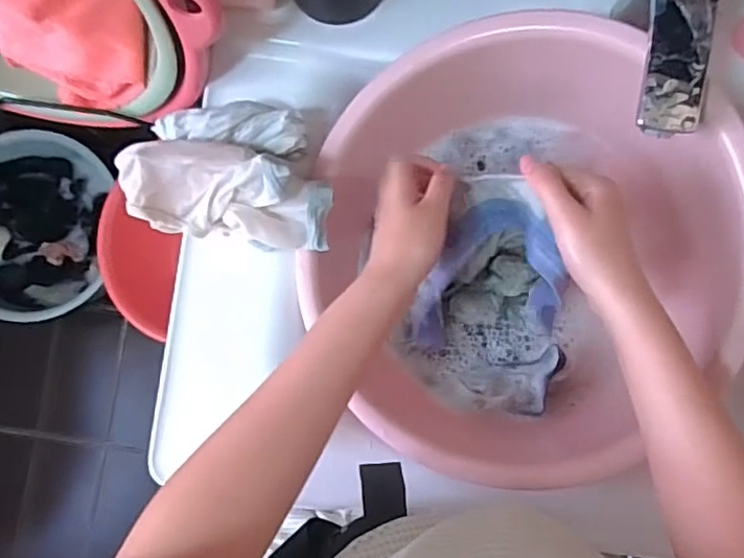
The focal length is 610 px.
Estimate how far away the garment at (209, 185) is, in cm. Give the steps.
Edges: (120, 186), (329, 188)
Actual size ≈ 16.3 cm
Size in pixels = √((329 - 120)² + (188 - 186)²) = 209 px
Distance = focal length · actual size / size in pixels = 610 · 16.3 / 209 = 47.6 cm
